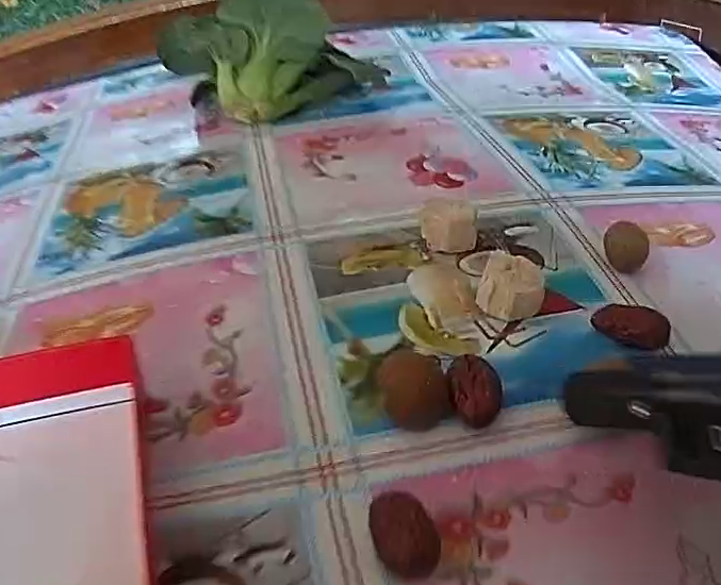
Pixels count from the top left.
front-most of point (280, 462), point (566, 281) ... point (280, 462)
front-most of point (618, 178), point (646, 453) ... point (646, 453)
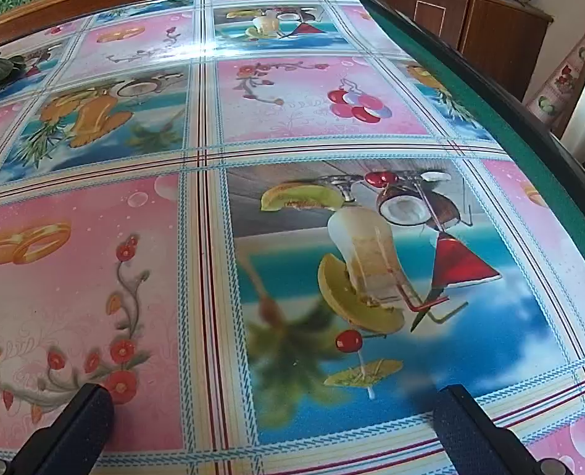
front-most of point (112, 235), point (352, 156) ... point (112, 235)
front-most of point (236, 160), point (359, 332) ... point (359, 332)
